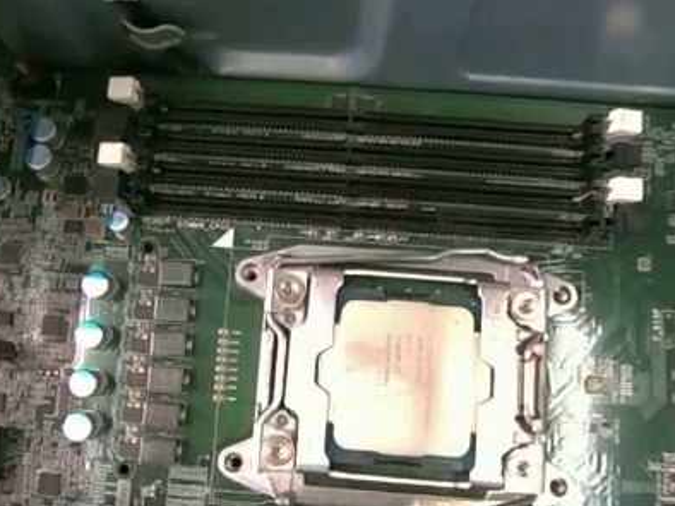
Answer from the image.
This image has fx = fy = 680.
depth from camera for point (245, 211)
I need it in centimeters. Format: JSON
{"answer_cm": 20.7}
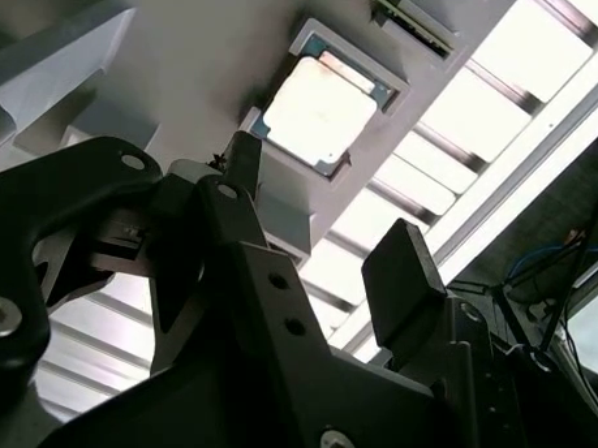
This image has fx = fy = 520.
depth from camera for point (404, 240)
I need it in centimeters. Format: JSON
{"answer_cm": 14.6}
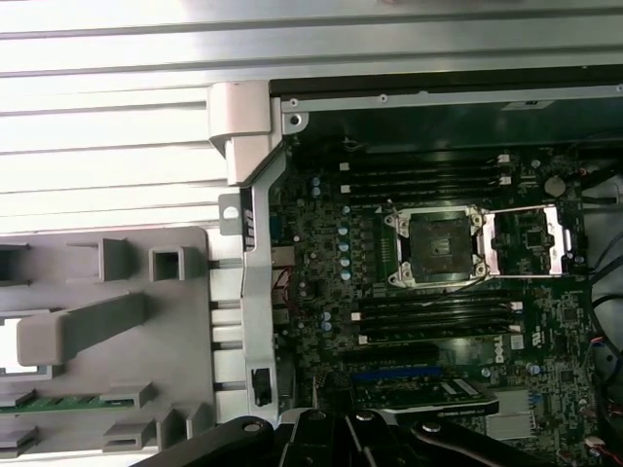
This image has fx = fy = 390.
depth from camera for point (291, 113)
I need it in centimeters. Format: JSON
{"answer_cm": 21.5}
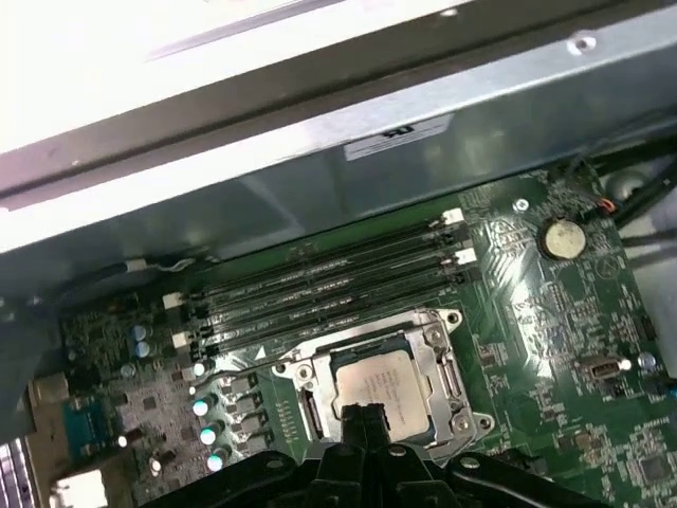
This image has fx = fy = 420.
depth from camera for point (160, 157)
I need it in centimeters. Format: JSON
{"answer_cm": 7.8}
